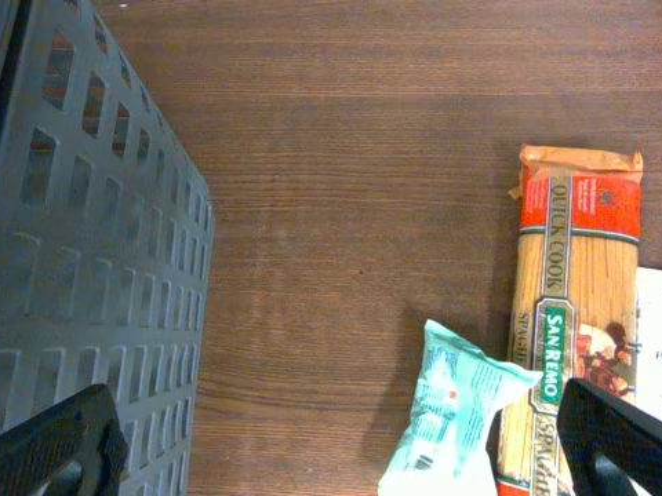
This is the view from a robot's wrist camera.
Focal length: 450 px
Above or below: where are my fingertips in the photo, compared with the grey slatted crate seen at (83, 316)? below
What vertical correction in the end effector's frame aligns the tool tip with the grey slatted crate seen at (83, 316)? 31 millimetres down
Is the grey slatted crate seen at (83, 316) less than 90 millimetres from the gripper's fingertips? nope
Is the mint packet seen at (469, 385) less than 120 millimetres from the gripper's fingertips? nope
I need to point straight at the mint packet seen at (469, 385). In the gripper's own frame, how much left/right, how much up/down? 89 millimetres right and 148 millimetres down
